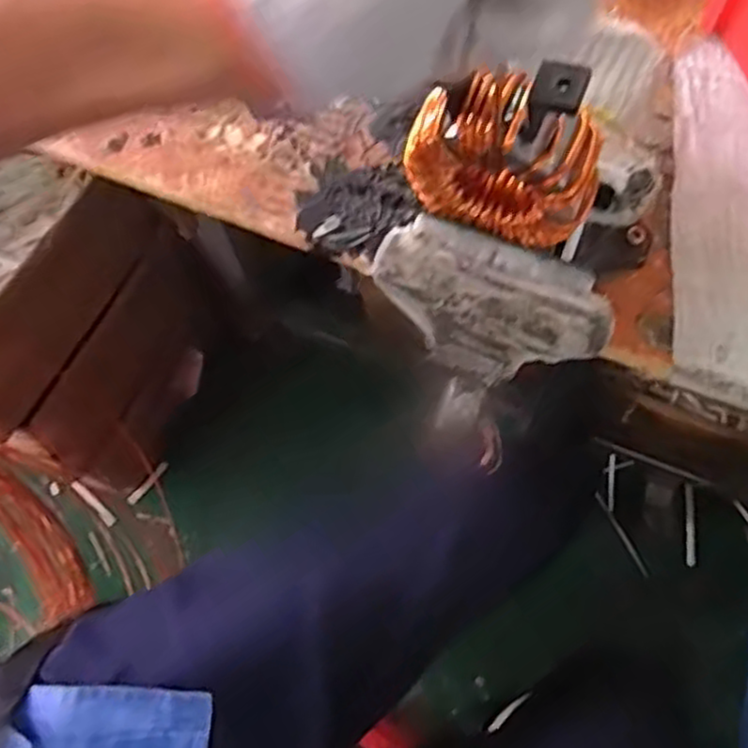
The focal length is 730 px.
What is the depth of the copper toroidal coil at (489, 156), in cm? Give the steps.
Opposite edges: (401, 156), (599, 156)
Actual size: about 7.7 cm
Size in pixels = 599 - 401 = 198 px
Distance = focal length * actual size / size in pixels = 730 * 7.7 / 198 = 28.4 cm
